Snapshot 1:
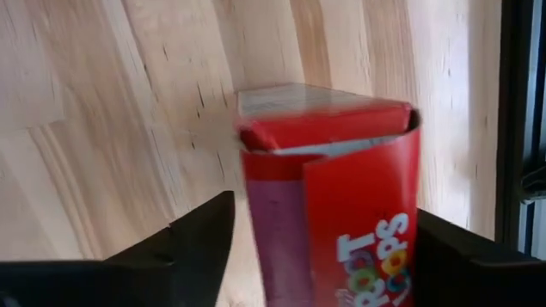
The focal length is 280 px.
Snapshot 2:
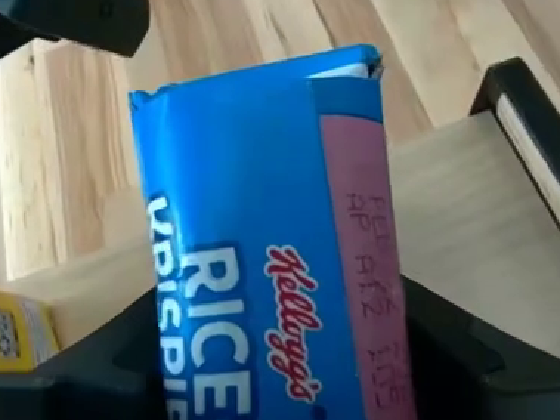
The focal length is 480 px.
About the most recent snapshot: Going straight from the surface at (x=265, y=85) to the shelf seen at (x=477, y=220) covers 14.4 cm.
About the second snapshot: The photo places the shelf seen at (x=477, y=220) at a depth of 18.4 cm.
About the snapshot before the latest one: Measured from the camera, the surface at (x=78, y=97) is 15.5 cm away.
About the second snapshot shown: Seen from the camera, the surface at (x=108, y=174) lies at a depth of 38.7 cm.
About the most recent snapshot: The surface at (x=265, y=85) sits 6.3 cm from the camera.
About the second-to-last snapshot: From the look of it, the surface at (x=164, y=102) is 16.2 cm from the camera.
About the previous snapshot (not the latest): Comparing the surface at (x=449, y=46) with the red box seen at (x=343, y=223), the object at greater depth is the surface at (x=449, y=46).
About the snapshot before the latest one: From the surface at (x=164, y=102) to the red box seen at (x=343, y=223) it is 13.5 cm.
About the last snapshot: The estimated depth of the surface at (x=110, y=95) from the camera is 41.0 cm.
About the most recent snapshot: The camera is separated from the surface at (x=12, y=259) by 37.9 cm.
